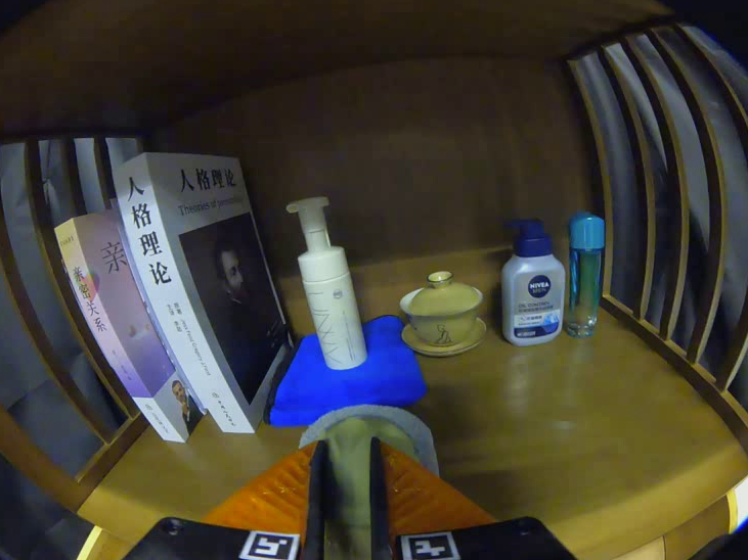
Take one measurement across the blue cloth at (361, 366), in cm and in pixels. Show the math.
Physical span ≈ 12.1 cm
Edges: (280, 382), (414, 357)
Apparent span = √((414 − 280)² + (382 − 357)²) = 136 px
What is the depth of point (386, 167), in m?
0.333
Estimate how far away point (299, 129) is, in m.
0.321
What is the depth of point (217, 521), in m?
0.071
